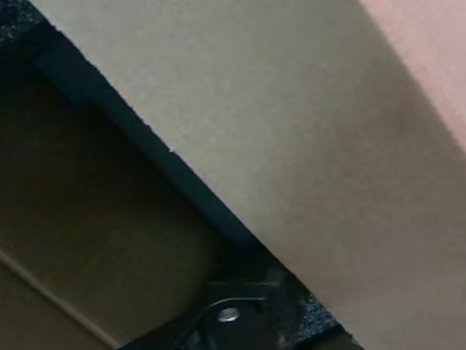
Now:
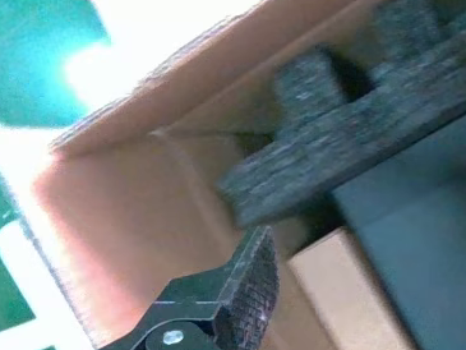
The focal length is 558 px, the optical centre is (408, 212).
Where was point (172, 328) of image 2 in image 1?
on the gripper
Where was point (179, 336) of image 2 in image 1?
on the gripper
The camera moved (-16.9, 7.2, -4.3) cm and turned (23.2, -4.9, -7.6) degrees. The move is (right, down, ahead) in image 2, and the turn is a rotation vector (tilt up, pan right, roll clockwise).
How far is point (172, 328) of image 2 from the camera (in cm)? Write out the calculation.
In image 1: it moves with the camera, so can't triangulate
Estimated depth ~ 10.9 cm
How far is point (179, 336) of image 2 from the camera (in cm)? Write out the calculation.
In image 1: it moves with the camera, so can't triangulate
Estimated depth ~ 10.7 cm
